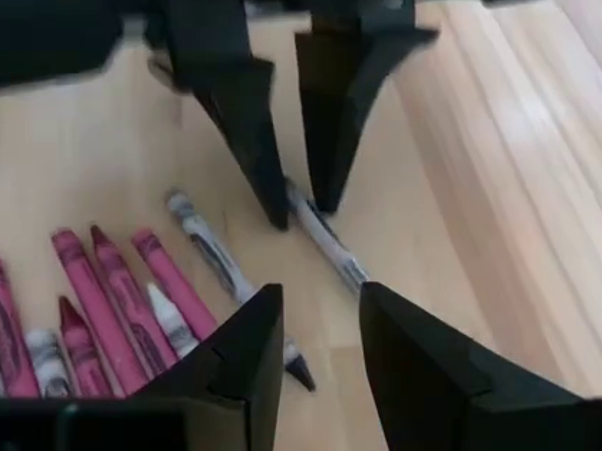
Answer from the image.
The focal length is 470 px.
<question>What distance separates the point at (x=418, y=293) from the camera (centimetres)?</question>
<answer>19.0 centimetres.</answer>
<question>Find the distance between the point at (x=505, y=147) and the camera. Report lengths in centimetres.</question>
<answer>23.9 centimetres.</answer>
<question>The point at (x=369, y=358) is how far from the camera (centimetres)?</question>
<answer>9.7 centimetres.</answer>
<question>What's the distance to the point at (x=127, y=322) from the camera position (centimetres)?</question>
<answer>15.6 centimetres.</answer>
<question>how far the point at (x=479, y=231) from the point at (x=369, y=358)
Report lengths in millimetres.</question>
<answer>133 millimetres.</answer>
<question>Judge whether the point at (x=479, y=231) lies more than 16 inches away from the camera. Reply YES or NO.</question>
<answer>NO.</answer>
